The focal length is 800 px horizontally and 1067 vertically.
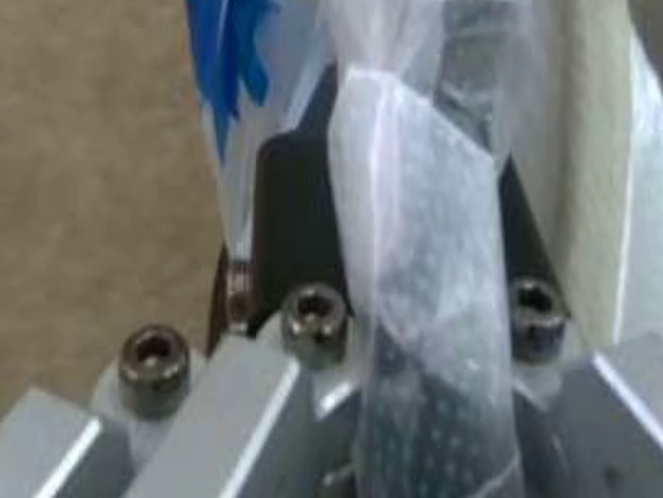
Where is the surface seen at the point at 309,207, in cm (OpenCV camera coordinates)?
(-0.3, -0.5, 11.4)

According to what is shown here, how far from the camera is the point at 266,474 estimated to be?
0.081m

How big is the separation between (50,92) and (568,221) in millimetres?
328

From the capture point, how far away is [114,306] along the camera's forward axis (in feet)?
1.264

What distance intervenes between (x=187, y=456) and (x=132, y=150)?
1.112ft

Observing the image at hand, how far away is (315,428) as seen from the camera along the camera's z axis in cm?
9.4

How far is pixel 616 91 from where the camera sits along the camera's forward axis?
0.429 feet

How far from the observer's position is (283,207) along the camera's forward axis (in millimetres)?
115

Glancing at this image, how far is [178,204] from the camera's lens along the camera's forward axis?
40.1cm

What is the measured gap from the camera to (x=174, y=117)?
1.343 ft

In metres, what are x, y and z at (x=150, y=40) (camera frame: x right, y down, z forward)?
(-0.096, -0.083, 0.415)

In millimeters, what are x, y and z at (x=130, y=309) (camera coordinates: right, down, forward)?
(-97, 22, 386)

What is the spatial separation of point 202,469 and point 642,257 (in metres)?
0.080

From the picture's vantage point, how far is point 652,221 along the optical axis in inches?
5.06

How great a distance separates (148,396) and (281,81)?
6.9cm

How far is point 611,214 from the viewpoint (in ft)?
0.419

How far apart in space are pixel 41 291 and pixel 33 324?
12 millimetres

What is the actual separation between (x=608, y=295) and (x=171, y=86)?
1.053 ft
